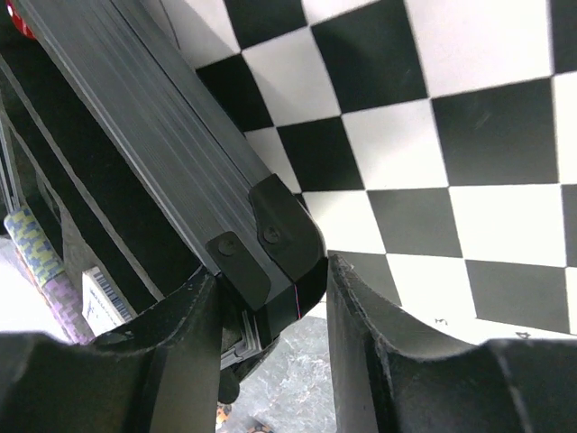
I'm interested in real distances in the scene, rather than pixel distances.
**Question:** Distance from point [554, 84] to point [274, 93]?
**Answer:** ~0.107 meters

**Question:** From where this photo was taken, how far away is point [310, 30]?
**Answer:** ~0.151 meters

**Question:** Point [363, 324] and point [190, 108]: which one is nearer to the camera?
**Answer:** point [363, 324]

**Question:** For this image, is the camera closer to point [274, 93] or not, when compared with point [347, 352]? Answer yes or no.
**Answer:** no

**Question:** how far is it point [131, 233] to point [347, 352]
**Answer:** ~0.124 meters

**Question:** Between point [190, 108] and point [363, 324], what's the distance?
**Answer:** ~0.106 meters

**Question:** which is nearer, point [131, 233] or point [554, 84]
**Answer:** point [554, 84]

